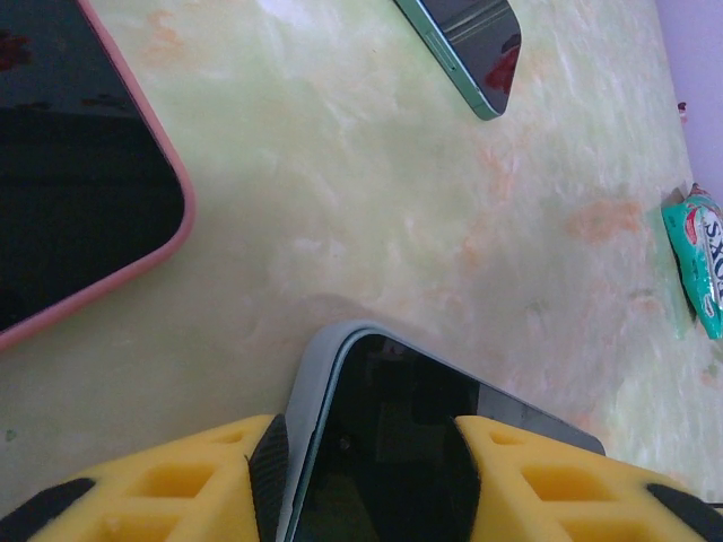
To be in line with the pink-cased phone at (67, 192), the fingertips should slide 2 inches to the left.
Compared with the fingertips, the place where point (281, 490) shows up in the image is lower.
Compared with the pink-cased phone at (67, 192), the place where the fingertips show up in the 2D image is lower.
